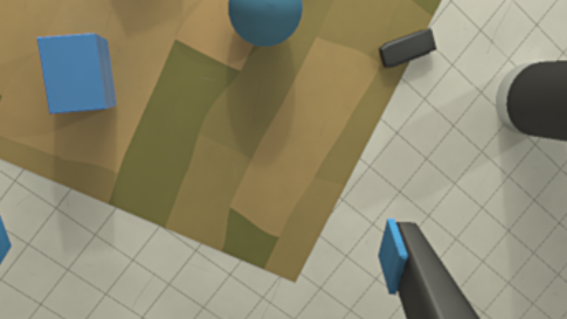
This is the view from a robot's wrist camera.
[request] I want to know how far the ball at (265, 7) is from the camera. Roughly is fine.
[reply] Approximately 13 in.
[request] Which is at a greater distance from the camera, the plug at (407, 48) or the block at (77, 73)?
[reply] That would be the plug.
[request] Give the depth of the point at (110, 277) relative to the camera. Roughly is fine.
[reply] I'd say 16 in.
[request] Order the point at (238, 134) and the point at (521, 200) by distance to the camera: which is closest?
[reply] The point at (238, 134) is in front.
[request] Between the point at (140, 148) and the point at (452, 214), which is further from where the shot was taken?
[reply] The point at (452, 214) is the farther one.
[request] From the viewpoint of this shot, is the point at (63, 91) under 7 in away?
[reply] No.
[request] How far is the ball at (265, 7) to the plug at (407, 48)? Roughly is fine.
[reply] approx 6 in
